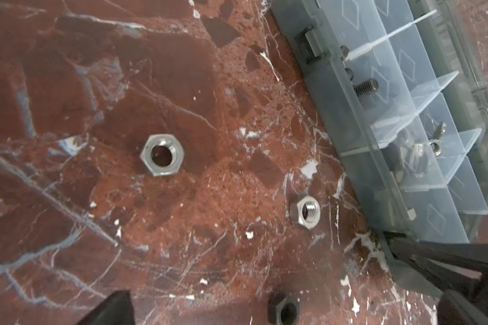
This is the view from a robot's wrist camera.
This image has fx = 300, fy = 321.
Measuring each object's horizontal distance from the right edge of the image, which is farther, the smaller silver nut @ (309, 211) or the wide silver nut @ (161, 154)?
The wide silver nut
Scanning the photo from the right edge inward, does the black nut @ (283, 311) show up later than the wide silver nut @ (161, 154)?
No
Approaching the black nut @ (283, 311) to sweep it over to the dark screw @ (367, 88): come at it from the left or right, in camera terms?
Left
